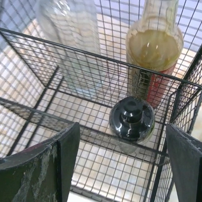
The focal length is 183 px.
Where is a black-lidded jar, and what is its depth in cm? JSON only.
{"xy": [132, 117], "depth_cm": 20.3}
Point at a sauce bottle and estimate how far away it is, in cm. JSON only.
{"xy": [154, 46], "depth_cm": 19.0}
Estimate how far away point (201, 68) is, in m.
0.227
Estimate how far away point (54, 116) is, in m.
0.222
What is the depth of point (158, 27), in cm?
17.7
